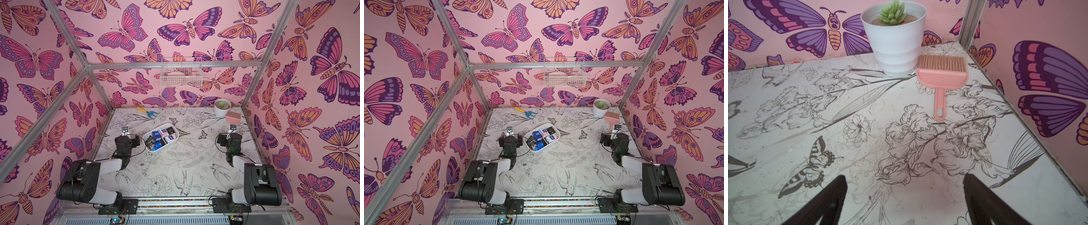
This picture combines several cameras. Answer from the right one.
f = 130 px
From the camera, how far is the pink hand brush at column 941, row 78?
I'd estimate 295 mm.
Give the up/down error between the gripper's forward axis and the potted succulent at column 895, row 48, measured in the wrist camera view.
About 78 mm up.
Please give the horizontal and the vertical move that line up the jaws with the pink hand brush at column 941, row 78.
The offset is 82 mm right and 19 mm up.
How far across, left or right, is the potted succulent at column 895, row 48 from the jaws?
Looks like 20 mm left.
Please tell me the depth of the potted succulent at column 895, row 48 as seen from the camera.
The potted succulent at column 895, row 48 sits about 239 mm away.
